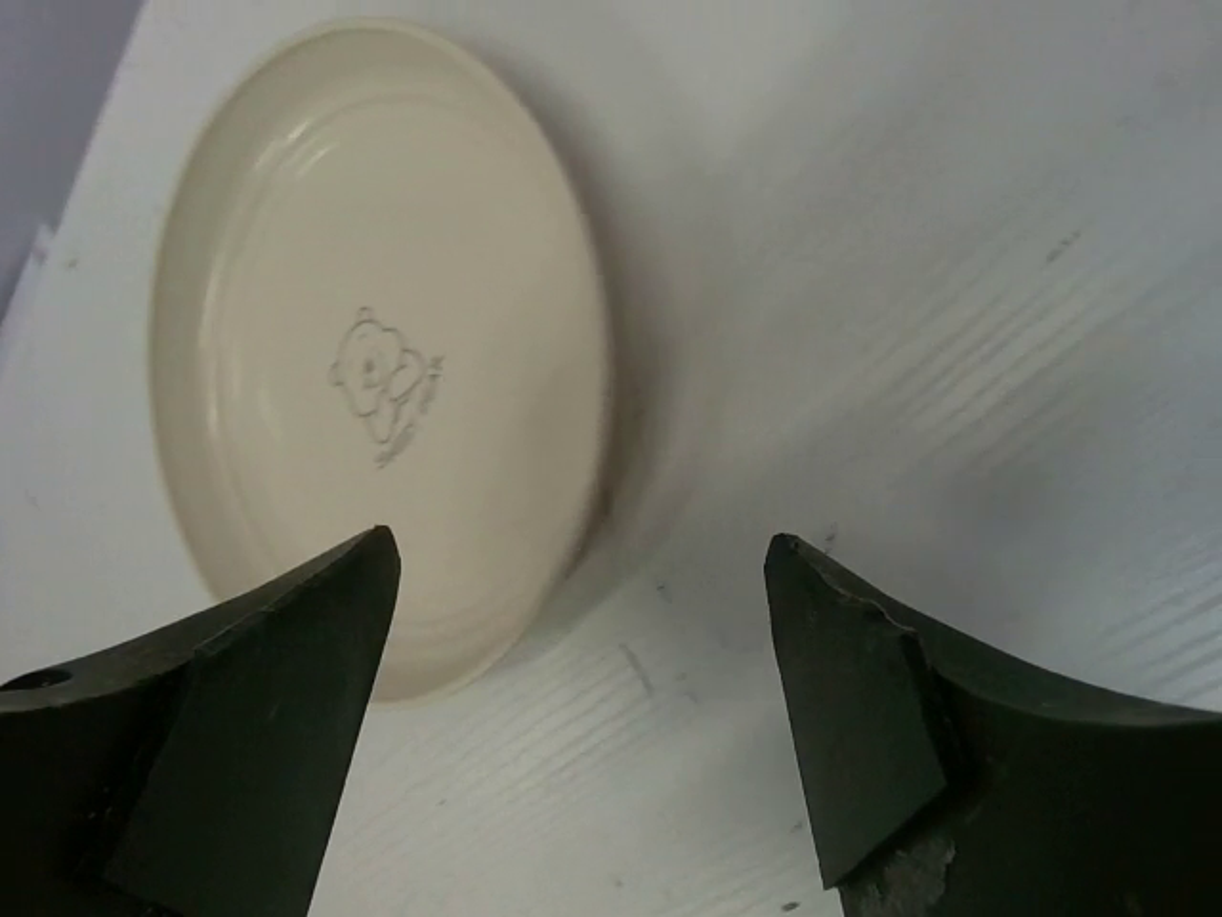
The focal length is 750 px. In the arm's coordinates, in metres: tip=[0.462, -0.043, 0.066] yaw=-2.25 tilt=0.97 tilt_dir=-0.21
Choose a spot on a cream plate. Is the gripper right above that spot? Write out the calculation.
Cream plate: at (379, 316)
Going straight down, the gripper lands at: (689, 527)
Offset right in the image ≈ -0.104 m
Offset up in the image ≈ 0.059 m
Image right, in the arm's axes = (cos(yaw), sin(yaw)) = (cos(-2.25), sin(-2.25)) = (-0.628, -0.778)
Image up, in the arm's axes = (-sin(yaw), cos(yaw)) = (0.778, -0.628)
Move = offset right × image right + offset up × image up = -0.104 × (-0.628, -0.778) + 0.059 × (0.778, -0.628) = (0.111, 0.044) m
New position = tip + move = (0.462, -0.043) + (0.111, 0.044) = (0.573, 0.001) m
Distance to move = √(0.111² + 0.044²) = 0.119 m
Lined up (within 0.02 m)? 0.119 ≥ 0.02, so no
